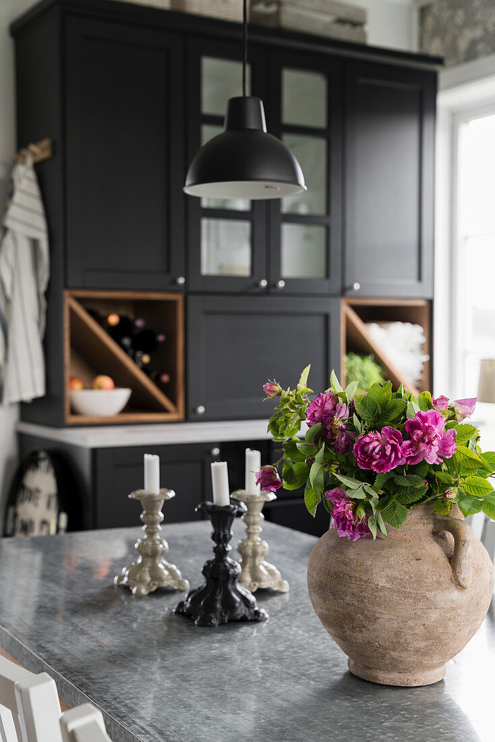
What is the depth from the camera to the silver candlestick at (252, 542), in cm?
172.4
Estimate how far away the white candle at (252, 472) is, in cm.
169.1
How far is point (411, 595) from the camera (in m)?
1.194
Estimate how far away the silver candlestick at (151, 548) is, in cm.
172.7
